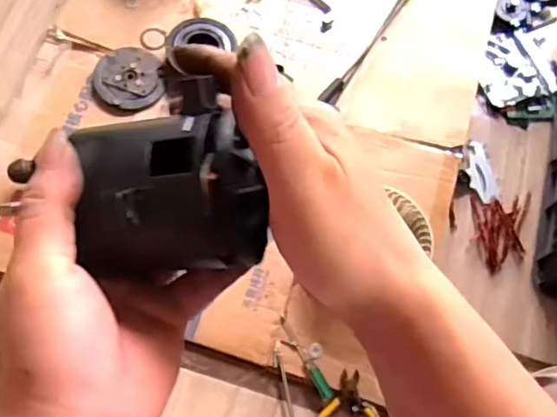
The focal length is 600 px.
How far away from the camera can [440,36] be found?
37.05 inches

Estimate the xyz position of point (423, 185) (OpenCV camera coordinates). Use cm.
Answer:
(20.0, -3.2, 83.6)

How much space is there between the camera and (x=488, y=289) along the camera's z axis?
0.834m

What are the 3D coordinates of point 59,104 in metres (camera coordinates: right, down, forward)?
(-0.321, -0.153, 0.862)

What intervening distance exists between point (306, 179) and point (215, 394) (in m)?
0.587

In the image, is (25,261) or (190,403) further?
(190,403)

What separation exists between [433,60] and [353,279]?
76.9 centimetres

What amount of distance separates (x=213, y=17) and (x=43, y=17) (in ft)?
0.891

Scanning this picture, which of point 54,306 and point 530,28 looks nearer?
point 54,306

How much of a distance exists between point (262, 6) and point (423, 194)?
397 millimetres

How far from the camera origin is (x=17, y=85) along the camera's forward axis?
89.4 centimetres

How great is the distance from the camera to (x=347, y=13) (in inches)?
38.05

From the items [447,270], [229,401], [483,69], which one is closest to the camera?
[229,401]

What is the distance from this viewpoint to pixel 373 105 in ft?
2.950

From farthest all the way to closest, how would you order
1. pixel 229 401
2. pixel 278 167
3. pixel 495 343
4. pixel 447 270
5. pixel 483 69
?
pixel 483 69 > pixel 447 270 > pixel 229 401 > pixel 495 343 > pixel 278 167

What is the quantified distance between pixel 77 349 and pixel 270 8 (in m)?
0.828

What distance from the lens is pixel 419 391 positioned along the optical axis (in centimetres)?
23.9

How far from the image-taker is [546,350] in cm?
81.7

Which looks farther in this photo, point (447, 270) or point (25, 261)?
point (447, 270)

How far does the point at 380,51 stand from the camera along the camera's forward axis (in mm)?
936

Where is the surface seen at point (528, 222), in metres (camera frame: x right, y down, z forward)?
(0.355, 0.019, 0.870)

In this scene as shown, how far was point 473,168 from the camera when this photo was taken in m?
0.889

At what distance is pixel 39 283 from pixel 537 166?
84.4 centimetres
